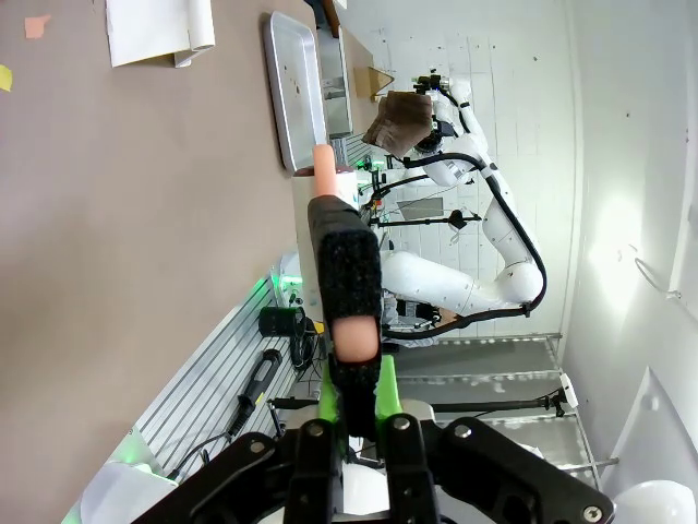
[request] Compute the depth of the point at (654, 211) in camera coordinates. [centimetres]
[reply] 228.2 cm
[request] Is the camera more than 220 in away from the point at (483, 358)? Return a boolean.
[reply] false
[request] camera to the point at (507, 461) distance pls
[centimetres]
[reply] 9.0 cm
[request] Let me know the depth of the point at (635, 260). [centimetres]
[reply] 260.2 cm
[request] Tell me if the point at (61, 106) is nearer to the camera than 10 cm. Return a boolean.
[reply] false
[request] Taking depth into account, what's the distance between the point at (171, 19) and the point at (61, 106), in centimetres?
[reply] 14.7 cm
